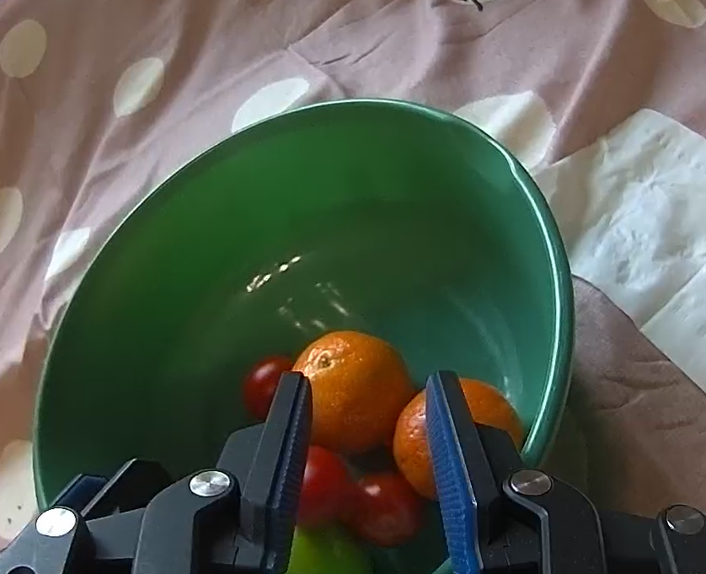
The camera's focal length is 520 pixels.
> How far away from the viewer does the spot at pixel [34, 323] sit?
301 millimetres from the camera.
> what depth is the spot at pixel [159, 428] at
About 234 millimetres from the camera.
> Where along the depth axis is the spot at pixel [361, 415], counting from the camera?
The depth is 179 millimetres.
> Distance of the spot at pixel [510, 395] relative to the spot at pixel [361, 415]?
About 54 millimetres.
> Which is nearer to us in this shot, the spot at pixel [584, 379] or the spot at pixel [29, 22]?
The spot at pixel [584, 379], I think.
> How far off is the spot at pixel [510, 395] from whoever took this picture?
Approximately 180 millimetres.
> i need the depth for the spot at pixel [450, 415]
I'd say 103 millimetres.
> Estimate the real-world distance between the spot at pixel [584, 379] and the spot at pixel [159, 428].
Straight line: 190 millimetres.
